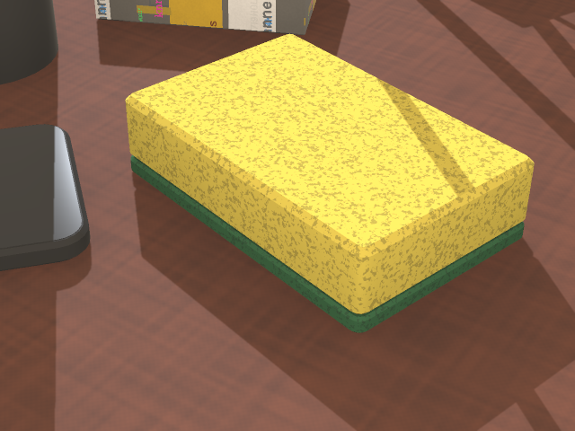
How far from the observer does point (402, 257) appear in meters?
0.307

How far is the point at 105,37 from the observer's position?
1.523 feet

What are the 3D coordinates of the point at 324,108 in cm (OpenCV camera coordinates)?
(1.2, -3.5, 35.7)

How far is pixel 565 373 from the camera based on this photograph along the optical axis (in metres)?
0.300

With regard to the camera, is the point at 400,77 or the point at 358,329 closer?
the point at 358,329

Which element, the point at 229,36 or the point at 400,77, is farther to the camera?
the point at 229,36

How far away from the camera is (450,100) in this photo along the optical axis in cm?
42.3

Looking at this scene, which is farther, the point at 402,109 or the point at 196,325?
the point at 402,109

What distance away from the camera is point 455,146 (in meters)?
0.339

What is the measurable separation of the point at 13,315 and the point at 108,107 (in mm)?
121

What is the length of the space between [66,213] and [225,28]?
0.153 meters

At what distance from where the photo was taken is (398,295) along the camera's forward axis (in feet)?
1.041

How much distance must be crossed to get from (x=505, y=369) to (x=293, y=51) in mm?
145

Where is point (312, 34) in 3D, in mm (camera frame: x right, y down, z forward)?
(10, -77, 468)

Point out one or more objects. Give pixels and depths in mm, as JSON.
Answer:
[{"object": "sponge", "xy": [330, 176], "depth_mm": 325}]

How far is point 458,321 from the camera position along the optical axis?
0.317m

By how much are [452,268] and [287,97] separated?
8.1 cm

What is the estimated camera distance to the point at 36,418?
28.5 centimetres
